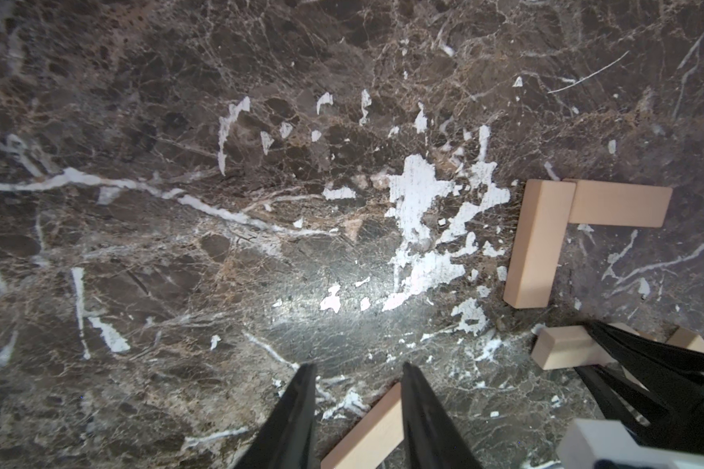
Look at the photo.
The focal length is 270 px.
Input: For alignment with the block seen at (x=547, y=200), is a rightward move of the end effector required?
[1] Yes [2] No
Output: 1
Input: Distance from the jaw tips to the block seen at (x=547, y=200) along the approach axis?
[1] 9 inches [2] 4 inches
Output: 2
